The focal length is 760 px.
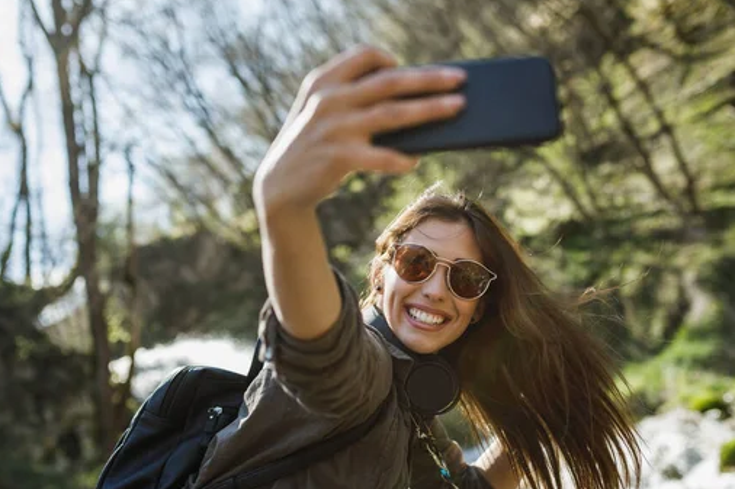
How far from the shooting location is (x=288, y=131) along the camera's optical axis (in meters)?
0.98

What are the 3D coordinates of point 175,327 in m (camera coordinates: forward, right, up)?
(20.88, -5.32, -2.29)

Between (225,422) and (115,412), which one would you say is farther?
(115,412)

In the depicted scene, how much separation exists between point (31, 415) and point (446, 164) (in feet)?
25.6

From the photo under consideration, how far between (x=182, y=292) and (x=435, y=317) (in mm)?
20617

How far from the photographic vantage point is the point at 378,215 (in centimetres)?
1703

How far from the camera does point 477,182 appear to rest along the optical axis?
1392 centimetres

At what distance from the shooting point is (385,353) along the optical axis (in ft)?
4.51

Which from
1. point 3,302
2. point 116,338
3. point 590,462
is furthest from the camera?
point 116,338

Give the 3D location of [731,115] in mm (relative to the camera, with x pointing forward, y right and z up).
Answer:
(14421, 6825, 2423)

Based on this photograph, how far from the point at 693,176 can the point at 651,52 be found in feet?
11.7

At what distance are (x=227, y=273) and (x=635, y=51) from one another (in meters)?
12.1

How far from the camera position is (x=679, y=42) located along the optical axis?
1550 centimetres

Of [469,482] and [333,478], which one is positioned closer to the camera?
[333,478]

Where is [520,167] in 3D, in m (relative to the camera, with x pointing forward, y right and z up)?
(15.00, 3.01, 1.51)

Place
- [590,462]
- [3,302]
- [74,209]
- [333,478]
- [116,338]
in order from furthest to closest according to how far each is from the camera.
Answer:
[116,338] > [3,302] > [74,209] > [590,462] > [333,478]

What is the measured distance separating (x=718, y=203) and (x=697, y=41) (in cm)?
414

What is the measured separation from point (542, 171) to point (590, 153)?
1000mm

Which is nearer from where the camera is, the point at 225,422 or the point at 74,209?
the point at 225,422

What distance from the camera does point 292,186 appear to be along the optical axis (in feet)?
3.07

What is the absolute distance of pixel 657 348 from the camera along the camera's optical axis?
11.0 meters

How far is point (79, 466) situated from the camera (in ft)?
29.3

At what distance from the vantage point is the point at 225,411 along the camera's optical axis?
1526mm
